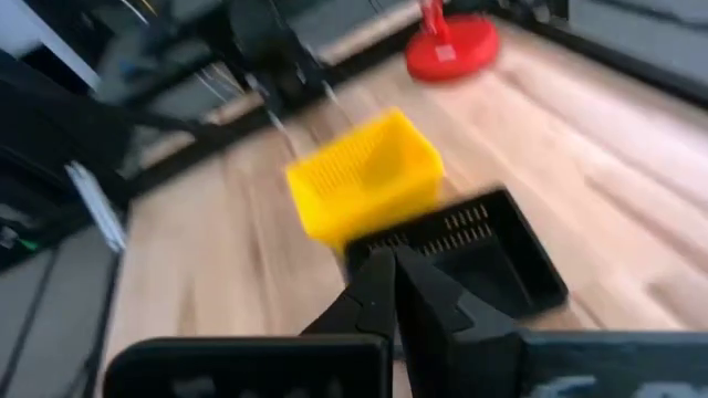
Give me the depth of the spot at (417,299). (Unit: cm) A rough figure will do.
Approximately 8 cm
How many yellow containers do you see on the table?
One
Camera-to-yellow basket at (371,176) range? (Unit: cm) A rough figure will do.
Approximately 45 cm
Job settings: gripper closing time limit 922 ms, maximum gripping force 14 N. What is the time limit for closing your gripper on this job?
922 ms
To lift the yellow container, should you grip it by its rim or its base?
Rim
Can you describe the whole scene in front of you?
A wooden work surface with dark framing around it holds a yellow basket and a black basket side by side, with a round red object near the far edge. My dark gripper is at the bottom of the view, and some cables and dark equipment are off to the left.
I'd like the distance from the camera to the black basket at (465,249). (Unit: cm) A rough figure will do.
Approximately 35 cm
